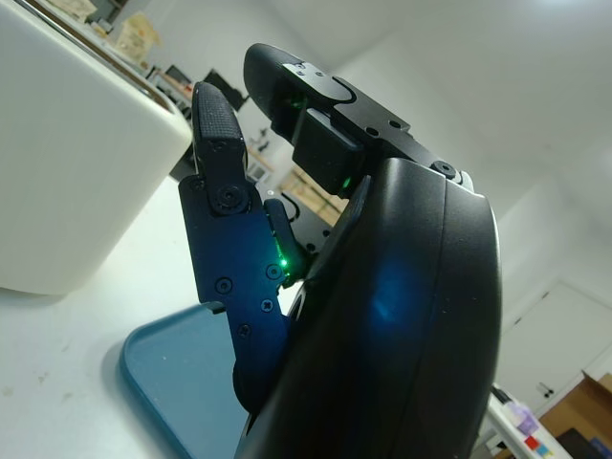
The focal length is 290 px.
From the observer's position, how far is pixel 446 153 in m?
3.69

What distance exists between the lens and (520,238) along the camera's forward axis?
346.4cm

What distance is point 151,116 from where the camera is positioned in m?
0.17

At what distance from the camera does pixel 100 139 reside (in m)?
0.16

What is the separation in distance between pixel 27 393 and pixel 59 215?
3.95 inches

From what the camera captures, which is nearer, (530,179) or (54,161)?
(54,161)

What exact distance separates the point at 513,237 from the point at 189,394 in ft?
13.94

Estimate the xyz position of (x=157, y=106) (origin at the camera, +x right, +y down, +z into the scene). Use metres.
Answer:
(-0.083, -0.071, 0.172)

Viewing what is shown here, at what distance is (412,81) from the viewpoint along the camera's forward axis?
3.49 meters

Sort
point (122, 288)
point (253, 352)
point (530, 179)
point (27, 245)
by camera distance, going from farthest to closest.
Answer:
1. point (530, 179)
2. point (122, 288)
3. point (27, 245)
4. point (253, 352)

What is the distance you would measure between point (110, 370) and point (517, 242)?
4335 mm

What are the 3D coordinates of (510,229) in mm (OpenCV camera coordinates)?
(2595, 66, 3454)

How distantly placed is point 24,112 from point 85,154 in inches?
1.28

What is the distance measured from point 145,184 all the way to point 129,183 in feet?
0.04

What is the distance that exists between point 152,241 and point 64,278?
141mm

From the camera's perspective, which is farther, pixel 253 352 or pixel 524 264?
pixel 524 264

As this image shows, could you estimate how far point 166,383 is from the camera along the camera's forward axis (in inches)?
8.16

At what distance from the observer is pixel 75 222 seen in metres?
0.18

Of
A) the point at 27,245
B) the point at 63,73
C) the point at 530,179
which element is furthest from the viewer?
the point at 530,179

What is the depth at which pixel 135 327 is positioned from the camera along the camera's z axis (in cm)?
23.1

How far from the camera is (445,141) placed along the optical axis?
365.3 cm

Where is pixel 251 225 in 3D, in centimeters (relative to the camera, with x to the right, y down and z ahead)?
(-1.2, 0.0, 7.9)

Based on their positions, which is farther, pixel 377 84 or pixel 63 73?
pixel 377 84
